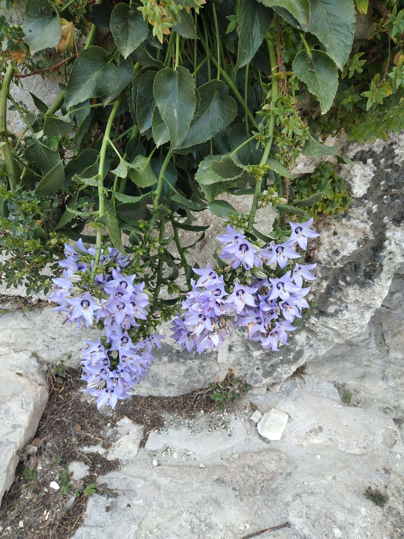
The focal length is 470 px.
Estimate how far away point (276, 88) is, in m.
0.494
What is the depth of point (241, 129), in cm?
56.3
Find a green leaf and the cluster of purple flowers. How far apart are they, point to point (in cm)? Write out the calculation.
Green leaf: pixel (175, 101), depth: about 48.6 cm
Cluster of purple flowers: pixel (114, 316), depth: about 48.0 cm
Difference across the image: about 23.1 cm
Depth difference = 48.6 - 48.0 = 0.6 cm
Distance = sqrt(difference across the image^2 + depth difference^2) = sqrt(23.1^2 + 0.6^2) = 23.1 cm
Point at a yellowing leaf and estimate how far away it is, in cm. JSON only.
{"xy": [65, 36], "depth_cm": 53.4}
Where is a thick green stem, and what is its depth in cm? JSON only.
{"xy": [269, 132], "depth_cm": 47.9}
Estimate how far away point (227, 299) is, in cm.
47.0
